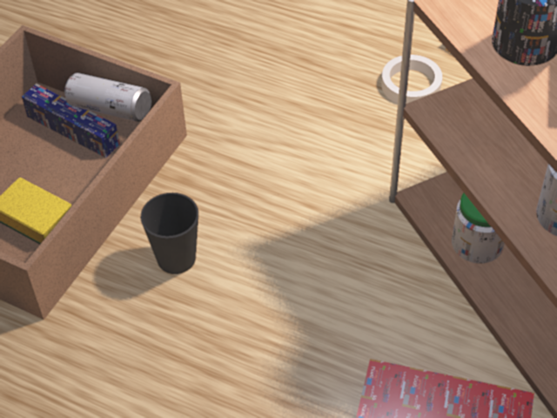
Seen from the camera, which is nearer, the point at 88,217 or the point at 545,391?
the point at 545,391

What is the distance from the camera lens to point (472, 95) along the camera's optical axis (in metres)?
1.52

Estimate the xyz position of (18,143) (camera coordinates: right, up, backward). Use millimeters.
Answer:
(-421, 107, -1760)

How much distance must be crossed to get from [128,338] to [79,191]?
0.941 ft

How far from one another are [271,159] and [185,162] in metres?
0.14

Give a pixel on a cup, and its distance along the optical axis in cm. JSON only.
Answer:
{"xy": [171, 222], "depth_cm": 159.3}

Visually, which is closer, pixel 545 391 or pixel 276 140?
pixel 545 391

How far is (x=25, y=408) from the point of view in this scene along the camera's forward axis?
1457 millimetres

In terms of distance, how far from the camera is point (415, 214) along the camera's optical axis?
163.1 centimetres

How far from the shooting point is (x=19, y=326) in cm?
154.1

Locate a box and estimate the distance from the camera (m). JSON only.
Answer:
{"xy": [70, 120], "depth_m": 1.722}

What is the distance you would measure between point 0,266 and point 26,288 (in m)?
0.05

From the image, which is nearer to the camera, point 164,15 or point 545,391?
point 545,391

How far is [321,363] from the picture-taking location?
58.71 inches

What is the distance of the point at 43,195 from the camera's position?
1642mm

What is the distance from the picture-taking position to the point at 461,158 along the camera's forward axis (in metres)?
1.45

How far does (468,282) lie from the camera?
5.088ft

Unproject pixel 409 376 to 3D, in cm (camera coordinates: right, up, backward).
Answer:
(17.6, -22.5, -145.4)

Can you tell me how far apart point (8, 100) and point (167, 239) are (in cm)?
46.2
